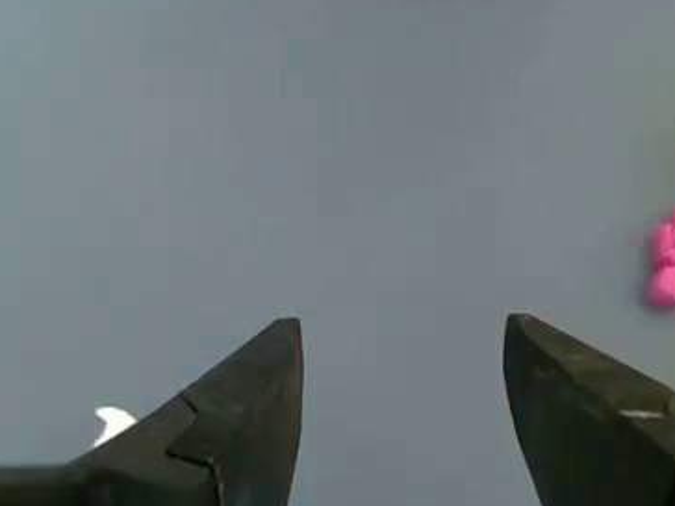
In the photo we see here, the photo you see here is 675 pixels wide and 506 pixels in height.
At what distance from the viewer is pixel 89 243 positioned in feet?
0.651

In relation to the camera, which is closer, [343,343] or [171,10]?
[343,343]

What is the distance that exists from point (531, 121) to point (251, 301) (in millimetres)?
116

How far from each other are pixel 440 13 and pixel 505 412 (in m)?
0.150

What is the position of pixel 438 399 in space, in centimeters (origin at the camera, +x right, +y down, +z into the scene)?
(3.0, 4.3, 17.8)

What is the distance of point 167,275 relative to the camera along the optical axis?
0.194m

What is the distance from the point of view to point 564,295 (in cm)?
18.9

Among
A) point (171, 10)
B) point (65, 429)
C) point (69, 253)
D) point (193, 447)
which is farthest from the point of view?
point (171, 10)

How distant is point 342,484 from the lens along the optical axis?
16.9 centimetres

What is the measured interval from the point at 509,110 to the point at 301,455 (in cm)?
13.7

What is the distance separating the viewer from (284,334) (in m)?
0.098

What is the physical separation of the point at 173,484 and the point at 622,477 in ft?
0.165

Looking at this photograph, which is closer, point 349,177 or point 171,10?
point 349,177

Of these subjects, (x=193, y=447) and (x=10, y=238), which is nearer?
(x=193, y=447)

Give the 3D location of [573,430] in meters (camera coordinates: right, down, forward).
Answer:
(0.031, 0.024, 0.080)

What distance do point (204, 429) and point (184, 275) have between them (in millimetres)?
131

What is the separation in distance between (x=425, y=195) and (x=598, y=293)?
63 millimetres

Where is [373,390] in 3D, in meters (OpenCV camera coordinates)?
(0.011, 0.040, 0.179)

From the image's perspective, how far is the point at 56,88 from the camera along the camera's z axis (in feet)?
0.731

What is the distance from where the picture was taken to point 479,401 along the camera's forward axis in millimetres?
177

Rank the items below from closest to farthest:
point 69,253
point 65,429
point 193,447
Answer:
point 193,447, point 65,429, point 69,253

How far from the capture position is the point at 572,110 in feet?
0.705

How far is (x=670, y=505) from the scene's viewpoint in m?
0.061
